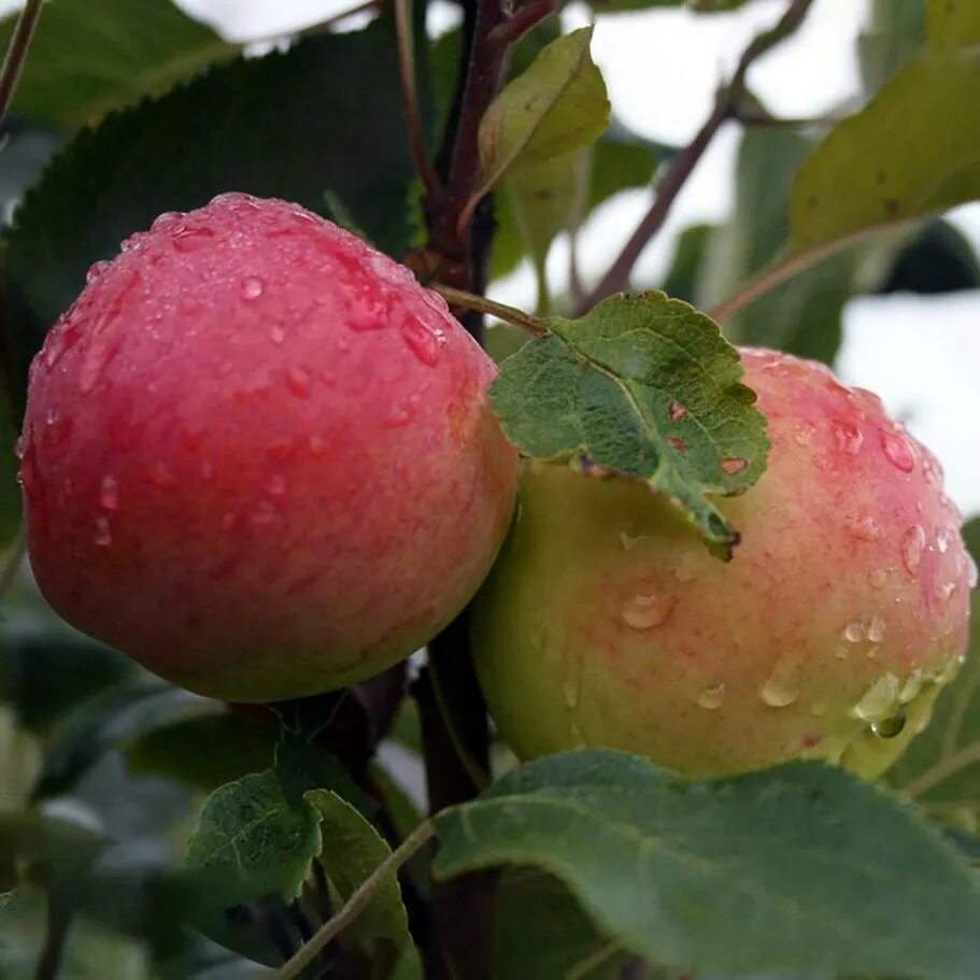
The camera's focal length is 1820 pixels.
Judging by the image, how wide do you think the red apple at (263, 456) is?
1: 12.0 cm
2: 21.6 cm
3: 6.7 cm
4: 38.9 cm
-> 3
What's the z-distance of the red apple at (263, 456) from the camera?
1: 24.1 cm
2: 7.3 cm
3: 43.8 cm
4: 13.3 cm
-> 1
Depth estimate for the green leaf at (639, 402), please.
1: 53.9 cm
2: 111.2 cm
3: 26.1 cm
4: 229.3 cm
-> 3
